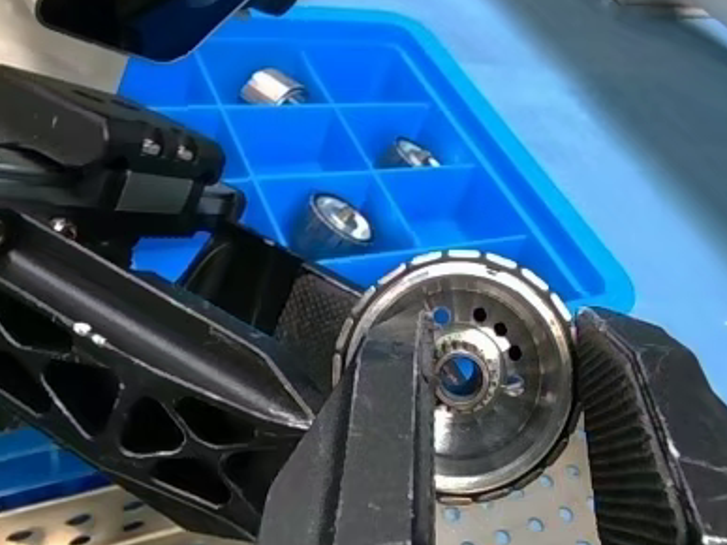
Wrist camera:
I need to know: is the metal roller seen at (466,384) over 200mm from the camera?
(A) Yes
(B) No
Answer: (B)
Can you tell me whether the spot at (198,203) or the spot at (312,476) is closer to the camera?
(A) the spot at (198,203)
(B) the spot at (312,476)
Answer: (B)
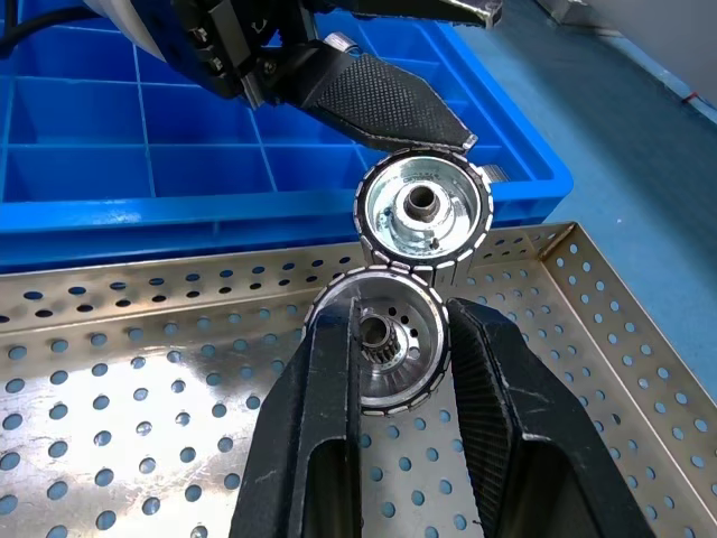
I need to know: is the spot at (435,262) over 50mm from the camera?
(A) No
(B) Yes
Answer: (B)
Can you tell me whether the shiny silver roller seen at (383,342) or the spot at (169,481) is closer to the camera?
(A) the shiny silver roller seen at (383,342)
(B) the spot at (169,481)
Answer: (A)
